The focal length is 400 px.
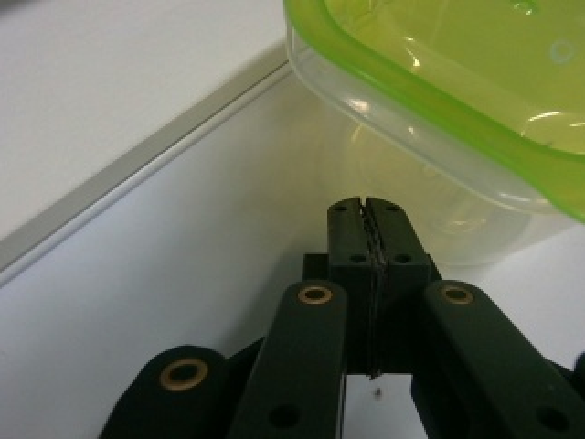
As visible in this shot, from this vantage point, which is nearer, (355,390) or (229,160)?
(355,390)

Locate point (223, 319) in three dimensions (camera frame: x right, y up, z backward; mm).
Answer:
(-18, -27, -108)

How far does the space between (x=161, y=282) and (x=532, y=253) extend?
113 millimetres

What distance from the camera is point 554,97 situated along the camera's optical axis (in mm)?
158

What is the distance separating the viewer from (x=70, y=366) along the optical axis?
102 mm

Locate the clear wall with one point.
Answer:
[448,220]

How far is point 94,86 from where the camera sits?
13.2 centimetres

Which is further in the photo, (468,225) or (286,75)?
(286,75)

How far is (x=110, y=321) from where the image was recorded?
0.108 meters

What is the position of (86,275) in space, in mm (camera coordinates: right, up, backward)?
(-56, -15, -114)

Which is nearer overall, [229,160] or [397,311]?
[397,311]

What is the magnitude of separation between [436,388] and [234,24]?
0.463 feet

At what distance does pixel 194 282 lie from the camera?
0.113m

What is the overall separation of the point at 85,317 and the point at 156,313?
18mm

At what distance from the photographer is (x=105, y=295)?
0.365ft

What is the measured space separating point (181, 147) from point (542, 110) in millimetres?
142

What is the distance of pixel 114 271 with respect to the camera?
0.115 metres

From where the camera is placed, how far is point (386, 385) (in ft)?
0.301
